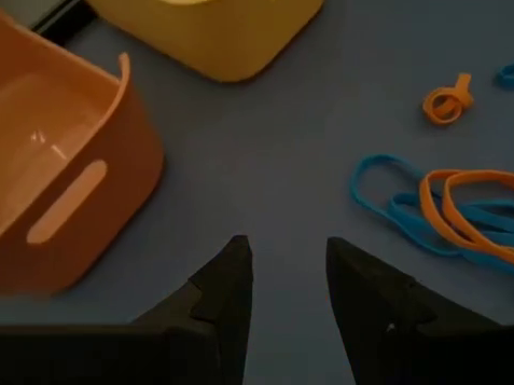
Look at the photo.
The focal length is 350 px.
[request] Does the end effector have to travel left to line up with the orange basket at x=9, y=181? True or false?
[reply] true
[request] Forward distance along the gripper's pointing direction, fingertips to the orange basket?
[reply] approx. 13.6 cm
